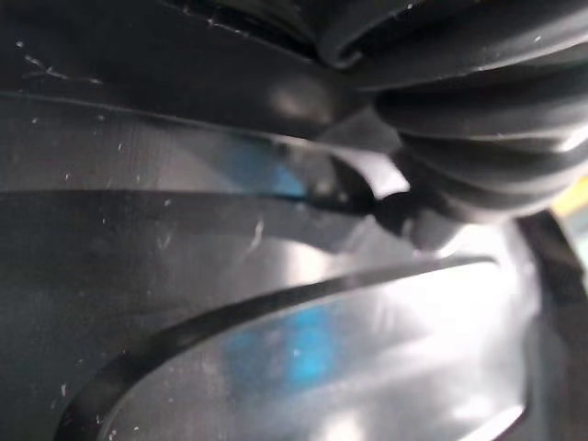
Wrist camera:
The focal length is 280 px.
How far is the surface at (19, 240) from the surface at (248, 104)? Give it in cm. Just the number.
6.8
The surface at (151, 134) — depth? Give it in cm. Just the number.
8.4
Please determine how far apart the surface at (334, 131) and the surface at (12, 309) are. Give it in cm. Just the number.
10.1
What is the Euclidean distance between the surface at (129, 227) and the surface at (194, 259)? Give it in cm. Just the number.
2.0
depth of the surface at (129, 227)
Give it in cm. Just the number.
8.0
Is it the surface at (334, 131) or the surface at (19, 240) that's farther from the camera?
surface at (334, 131)
